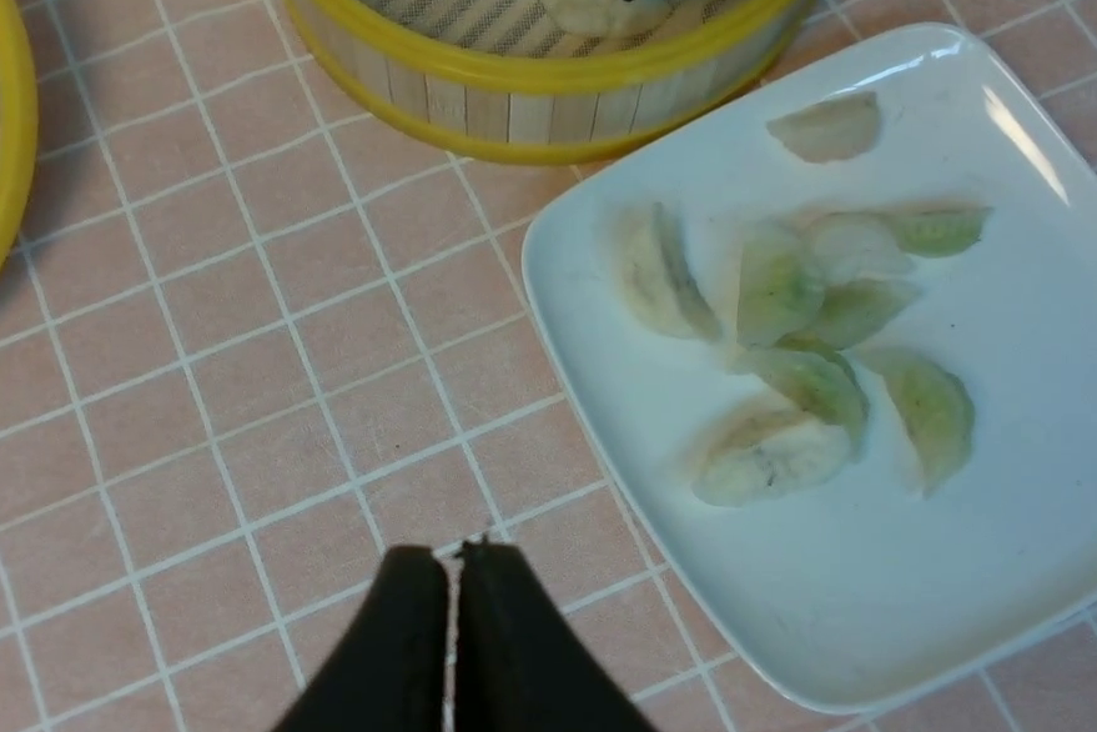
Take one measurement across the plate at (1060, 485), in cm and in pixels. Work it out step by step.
Actual size ≈ 24.0 cm
Opposite edges: (729, 108), (1058, 622)
Apparent size = √((1058 − 729)² + (622 − 108)²) = 610 px
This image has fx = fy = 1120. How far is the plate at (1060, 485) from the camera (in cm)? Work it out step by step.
Depth = focal length × actual size ÷ apparent size = 1120 × 24.0 ÷ 610 = 44.1 cm
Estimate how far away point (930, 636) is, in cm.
42.9
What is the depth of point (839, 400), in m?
0.438
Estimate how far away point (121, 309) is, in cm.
48.6
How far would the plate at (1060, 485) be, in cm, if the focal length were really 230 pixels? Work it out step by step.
Depth = focal length × actual size ÷ apparent size = 230 × 24.0 ÷ 610 = 9.0 cm
